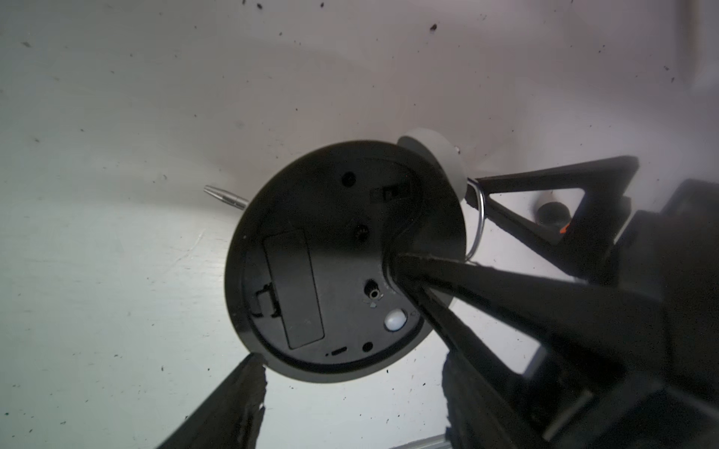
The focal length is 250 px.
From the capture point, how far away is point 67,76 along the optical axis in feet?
0.347

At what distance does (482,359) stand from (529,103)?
178mm

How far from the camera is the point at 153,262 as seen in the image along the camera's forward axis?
0.138 meters

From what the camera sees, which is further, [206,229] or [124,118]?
[206,229]

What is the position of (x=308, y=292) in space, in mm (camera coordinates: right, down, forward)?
(-20, 29, 110)

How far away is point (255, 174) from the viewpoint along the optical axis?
140mm

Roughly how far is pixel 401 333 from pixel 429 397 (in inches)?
6.92

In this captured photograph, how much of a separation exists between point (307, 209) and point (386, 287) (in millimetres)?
53

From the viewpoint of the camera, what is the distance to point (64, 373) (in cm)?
14.1

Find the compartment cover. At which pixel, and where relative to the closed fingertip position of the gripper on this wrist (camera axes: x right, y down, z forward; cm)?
[293, 286], offset (-2.6, -2.5, 1.2)

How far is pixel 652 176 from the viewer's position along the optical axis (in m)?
0.261

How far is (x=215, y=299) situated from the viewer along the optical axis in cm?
15.5

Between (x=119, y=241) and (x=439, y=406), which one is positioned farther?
(x=439, y=406)

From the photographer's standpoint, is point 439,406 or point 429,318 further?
point 439,406

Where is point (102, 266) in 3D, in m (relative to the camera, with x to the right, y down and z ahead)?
(-0.131, 0.022, 0.131)

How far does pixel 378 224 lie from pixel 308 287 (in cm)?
4.0

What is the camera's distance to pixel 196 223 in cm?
13.9

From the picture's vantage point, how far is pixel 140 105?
11.6 centimetres
